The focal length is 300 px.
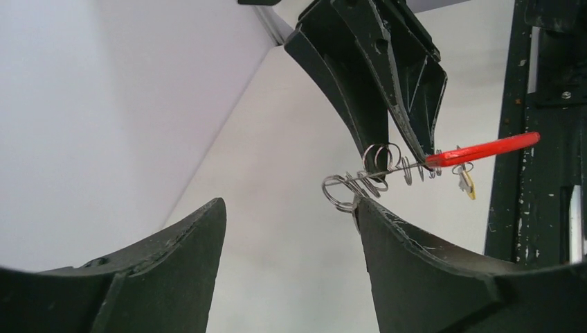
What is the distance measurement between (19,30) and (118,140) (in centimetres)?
25.4

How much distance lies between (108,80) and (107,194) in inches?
10.08

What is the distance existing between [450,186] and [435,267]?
1.474 feet

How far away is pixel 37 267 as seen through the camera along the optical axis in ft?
1.90

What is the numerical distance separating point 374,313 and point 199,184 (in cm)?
55.9

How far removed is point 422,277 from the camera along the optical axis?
0.07m

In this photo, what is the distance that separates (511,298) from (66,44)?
79.1cm

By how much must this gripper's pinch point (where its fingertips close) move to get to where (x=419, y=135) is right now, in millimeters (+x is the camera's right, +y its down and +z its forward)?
(84, -39, 47)

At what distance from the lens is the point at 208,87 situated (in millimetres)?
870

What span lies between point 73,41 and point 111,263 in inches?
28.90

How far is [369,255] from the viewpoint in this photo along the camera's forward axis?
0.13 meters

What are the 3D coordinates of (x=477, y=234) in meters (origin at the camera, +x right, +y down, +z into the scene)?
(0.254, 0.093, 0.409)

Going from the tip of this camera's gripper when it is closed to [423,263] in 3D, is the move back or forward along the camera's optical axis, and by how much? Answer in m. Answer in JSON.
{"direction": "back", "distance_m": 0.075}

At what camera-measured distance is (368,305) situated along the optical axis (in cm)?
42.4

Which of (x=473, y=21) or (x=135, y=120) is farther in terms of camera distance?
(x=135, y=120)

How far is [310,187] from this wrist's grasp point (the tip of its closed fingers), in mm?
455

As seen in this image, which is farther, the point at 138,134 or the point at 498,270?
the point at 138,134

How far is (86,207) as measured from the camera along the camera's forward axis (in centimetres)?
64.1

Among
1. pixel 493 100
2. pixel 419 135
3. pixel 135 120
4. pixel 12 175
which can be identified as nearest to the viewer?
pixel 419 135

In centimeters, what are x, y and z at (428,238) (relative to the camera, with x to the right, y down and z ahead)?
(4.2, 2.2, 9.4)

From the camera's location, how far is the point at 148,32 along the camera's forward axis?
28.55 inches

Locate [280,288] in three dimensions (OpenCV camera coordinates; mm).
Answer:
(-26, 207, 508)

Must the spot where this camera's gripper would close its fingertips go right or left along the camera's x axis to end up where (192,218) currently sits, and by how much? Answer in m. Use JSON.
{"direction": "left", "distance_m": 0.038}

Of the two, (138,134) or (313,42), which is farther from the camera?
(138,134)

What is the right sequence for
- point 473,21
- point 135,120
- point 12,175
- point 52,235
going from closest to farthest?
point 12,175 → point 52,235 → point 473,21 → point 135,120

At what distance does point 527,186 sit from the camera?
405 mm

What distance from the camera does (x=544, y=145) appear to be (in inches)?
16.72
